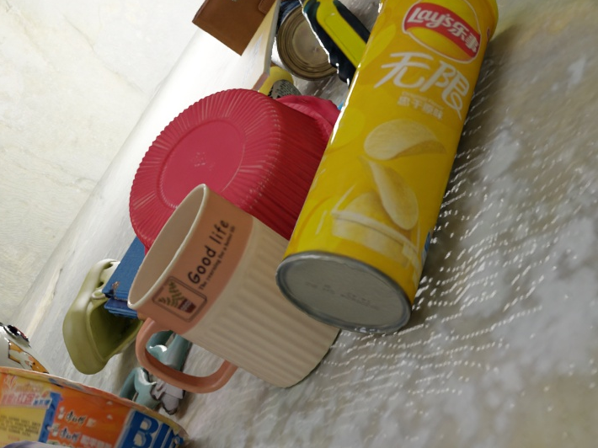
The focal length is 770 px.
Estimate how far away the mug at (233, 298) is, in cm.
46.4
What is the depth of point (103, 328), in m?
0.83
